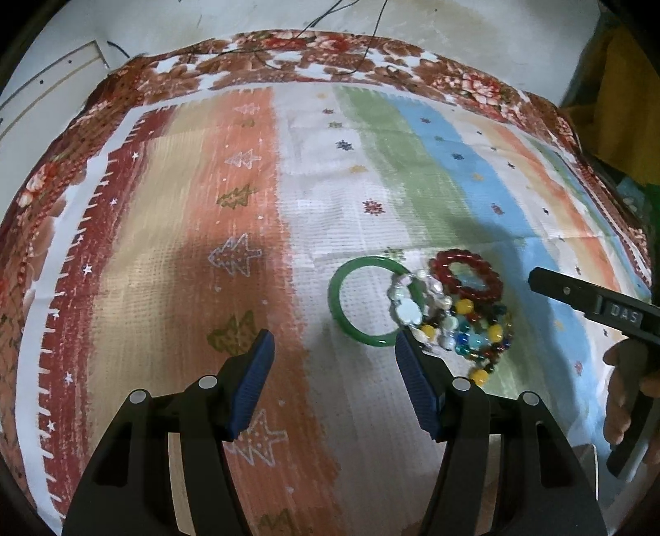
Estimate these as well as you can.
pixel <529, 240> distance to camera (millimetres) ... 269
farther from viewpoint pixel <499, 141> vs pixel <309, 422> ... pixel <499, 141>
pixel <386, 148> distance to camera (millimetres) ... 313
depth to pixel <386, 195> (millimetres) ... 259
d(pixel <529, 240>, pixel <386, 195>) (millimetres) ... 213
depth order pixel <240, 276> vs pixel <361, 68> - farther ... pixel <361, 68>
